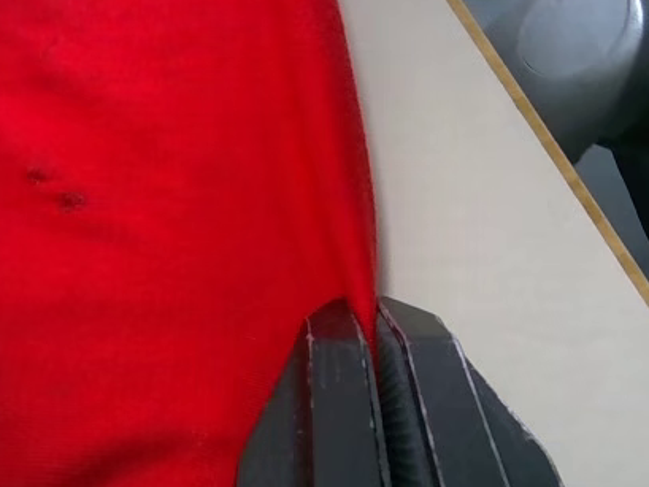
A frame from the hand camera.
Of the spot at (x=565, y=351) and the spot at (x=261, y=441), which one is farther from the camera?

spot at (x=565, y=351)

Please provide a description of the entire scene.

A large piece of bright red fabric with two small dark marks covers the left side of the view, resting on a pale surface with a tan edge. Two dark, angular gripper jaws with worn, light-colored edges reach up from the bottom and meet at the border of the fabric. Beyond the edge of the surface, part of a smooth grey object is visible in the upper right corner.

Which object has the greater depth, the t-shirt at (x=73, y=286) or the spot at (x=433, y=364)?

t-shirt at (x=73, y=286)

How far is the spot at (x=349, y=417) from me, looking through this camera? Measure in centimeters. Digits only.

6.6

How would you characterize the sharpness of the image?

The image is somewhat soft, with little fine detail visible.

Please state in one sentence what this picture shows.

The picture shows dark gripper jaws at the edge of a piece of red fabric lying on a pale tabletop.

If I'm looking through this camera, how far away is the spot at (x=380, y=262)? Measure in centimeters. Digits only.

11.4

